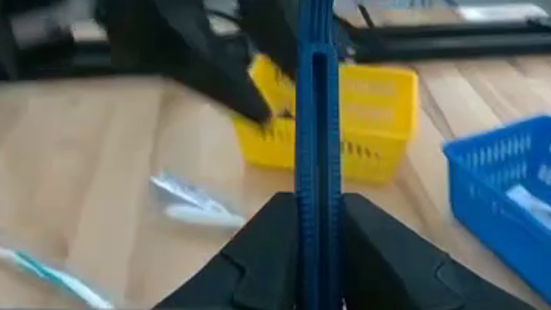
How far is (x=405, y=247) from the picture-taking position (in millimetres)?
78

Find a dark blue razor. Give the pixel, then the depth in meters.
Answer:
(317, 77), 0.116 meters

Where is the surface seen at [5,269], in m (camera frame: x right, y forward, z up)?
(-0.184, 0.345, -0.077)

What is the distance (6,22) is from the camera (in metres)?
0.18

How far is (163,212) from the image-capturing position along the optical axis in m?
0.39

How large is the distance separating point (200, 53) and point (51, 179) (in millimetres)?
279

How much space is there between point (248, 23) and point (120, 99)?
318mm

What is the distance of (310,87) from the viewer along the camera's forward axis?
0.371 ft

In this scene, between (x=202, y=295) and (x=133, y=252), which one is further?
(x=133, y=252)

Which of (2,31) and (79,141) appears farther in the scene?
(79,141)

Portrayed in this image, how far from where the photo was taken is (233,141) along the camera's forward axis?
0.47 metres

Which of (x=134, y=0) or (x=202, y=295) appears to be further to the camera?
(x=134, y=0)

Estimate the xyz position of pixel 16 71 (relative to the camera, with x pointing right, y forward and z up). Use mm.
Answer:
(-108, 206, 35)

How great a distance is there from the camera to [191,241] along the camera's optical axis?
1.200ft

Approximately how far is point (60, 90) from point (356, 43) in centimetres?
34.3

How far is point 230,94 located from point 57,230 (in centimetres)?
23.4

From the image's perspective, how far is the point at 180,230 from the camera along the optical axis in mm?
375

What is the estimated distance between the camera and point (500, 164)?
397 mm
